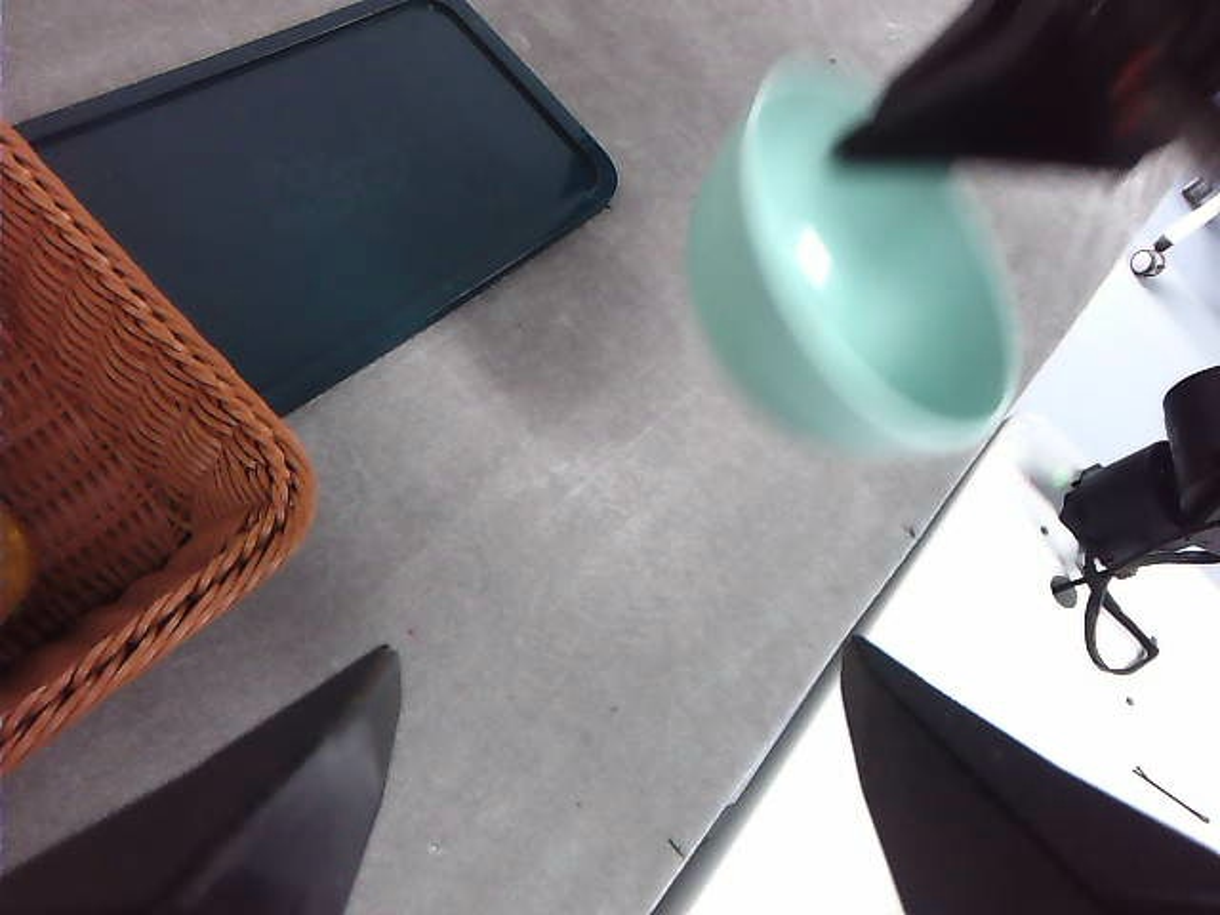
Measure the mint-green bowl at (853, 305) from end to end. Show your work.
Actual size ≈ 12.9 cm
Edge pixels: (718, 156), (994, 425)
Size in the image = √((994 − 718)² + (425 − 156)²) = 385 px
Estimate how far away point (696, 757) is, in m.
0.379
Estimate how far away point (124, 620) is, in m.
0.253
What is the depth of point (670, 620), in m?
0.399
